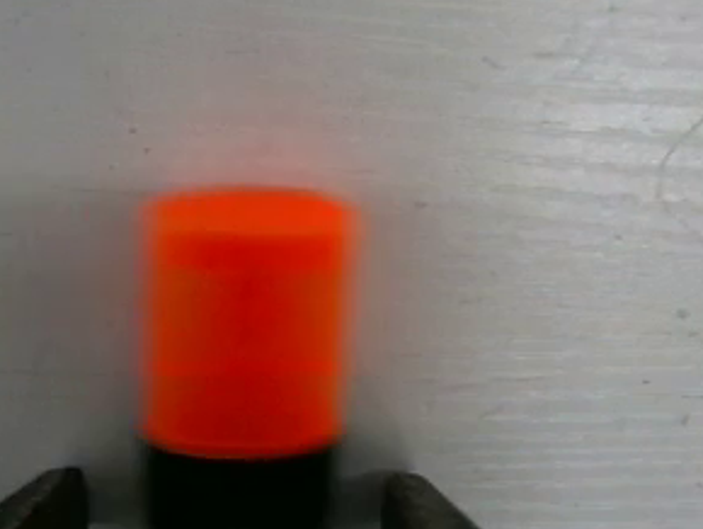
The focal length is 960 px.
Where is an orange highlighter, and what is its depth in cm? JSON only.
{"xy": [248, 265], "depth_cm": 11.8}
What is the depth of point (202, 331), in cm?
12.2
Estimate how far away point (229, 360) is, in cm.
12.3
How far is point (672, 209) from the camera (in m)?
0.127
